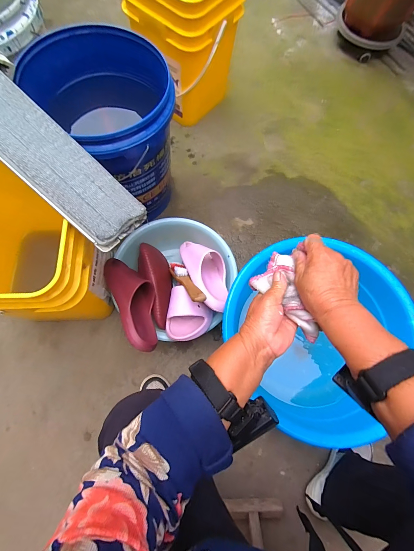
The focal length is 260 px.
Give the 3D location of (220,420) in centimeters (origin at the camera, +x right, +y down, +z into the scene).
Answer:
(1.4, 15.2, 27.5)

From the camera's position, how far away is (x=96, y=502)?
21.3 cm

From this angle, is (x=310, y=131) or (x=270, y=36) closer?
(x=310, y=131)

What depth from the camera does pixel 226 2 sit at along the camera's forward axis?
2.226ft

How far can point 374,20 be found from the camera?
3.109 feet

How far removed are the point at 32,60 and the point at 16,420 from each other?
0.81 meters

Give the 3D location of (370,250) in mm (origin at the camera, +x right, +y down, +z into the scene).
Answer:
(531, -82, 852)

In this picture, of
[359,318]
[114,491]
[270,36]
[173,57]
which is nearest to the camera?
[114,491]

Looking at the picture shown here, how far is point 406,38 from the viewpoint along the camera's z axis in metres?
1.10

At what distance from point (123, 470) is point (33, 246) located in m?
0.61

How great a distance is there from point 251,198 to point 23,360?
82.3cm

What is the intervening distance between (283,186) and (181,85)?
44.6 centimetres

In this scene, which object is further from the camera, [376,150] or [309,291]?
[376,150]

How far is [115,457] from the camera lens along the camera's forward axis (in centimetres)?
24.7

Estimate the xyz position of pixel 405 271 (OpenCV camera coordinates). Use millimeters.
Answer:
(633, -12, 839)

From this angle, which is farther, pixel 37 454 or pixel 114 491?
pixel 37 454

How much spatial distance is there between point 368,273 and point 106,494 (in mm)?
691

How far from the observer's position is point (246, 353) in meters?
0.30

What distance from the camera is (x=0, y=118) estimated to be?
0.42 metres

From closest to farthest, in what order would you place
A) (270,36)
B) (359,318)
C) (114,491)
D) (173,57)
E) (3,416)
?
(114,491)
(359,318)
(3,416)
(173,57)
(270,36)

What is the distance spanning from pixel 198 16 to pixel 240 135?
1.147 ft

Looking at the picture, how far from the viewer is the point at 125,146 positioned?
1.685 feet

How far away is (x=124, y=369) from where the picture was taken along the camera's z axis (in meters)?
0.70
